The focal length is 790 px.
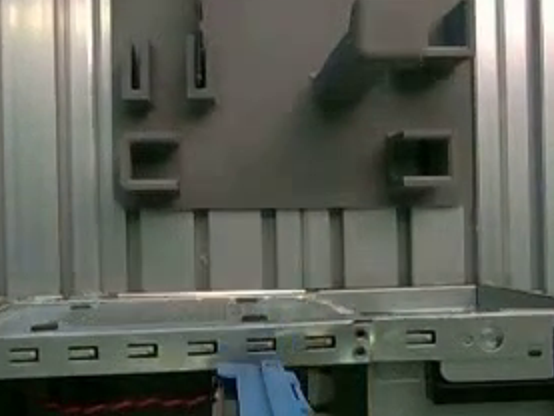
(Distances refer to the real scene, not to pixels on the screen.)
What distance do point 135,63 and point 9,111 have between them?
0.082m

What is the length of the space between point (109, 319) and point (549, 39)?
0.312m

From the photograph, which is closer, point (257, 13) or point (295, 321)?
point (295, 321)

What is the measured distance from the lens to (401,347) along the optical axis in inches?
11.69

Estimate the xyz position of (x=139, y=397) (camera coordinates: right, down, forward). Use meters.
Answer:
(-0.077, 0.105, 0.432)

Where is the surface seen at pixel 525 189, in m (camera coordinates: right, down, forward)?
(0.145, -0.011, 0.476)

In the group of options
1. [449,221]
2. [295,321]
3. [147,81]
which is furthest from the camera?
[449,221]

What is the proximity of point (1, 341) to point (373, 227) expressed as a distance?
24.5 centimetres

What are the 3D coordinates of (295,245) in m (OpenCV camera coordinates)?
(0.010, 0.022, 0.464)

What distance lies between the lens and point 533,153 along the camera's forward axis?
0.477 meters

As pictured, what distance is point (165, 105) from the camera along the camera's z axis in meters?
0.453

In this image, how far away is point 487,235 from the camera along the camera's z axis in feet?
1.550

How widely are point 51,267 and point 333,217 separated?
0.550ft

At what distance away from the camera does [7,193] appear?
45.3cm

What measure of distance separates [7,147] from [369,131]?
0.690 ft

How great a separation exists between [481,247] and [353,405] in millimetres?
180

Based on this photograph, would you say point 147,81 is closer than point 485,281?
Yes

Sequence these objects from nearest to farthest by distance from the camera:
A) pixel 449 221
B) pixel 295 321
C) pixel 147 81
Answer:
pixel 295 321 < pixel 147 81 < pixel 449 221

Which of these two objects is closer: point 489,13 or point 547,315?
point 547,315

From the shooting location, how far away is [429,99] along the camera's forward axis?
1.539ft

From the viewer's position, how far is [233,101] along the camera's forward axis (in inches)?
17.98

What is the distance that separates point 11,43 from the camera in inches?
17.98

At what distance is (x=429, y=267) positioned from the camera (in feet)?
1.539
